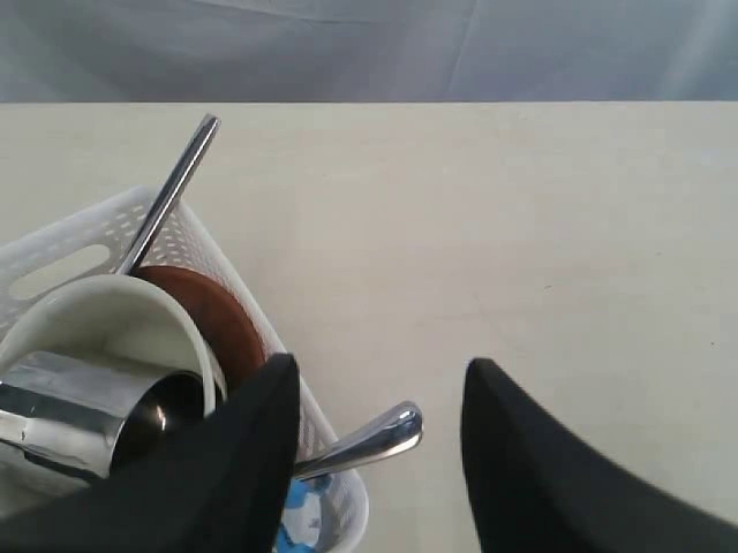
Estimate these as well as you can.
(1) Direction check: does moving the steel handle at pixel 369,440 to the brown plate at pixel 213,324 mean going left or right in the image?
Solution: left
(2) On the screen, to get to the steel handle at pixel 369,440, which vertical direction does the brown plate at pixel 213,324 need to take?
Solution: down
